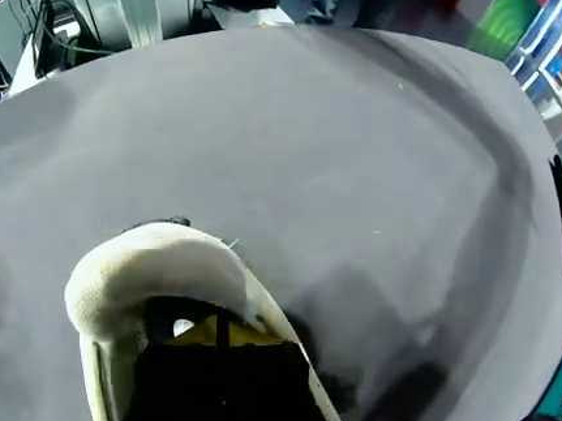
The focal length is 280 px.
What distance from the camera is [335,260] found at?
0.612ft

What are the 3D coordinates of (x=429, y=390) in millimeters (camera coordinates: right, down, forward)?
(127, 139, 162)

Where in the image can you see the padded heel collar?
[157,276]

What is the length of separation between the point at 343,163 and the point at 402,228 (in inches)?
2.79

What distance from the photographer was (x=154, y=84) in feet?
0.712

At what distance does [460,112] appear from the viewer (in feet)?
0.988

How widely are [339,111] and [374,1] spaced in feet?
3.264

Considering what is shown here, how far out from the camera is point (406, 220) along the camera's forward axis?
0.695 ft

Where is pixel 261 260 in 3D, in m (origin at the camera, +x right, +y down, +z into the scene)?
(-0.012, 0.032, 0.176)

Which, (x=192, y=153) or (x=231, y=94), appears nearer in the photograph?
(x=192, y=153)

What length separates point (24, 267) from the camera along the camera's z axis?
0.133 metres

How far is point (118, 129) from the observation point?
192mm

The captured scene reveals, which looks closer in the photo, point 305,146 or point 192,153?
point 192,153

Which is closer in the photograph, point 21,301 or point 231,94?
point 21,301

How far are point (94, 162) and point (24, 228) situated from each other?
81 mm

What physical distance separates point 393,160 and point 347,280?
0.119 m

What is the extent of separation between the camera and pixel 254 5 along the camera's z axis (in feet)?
2.182

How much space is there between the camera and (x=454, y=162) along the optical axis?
0.840 ft
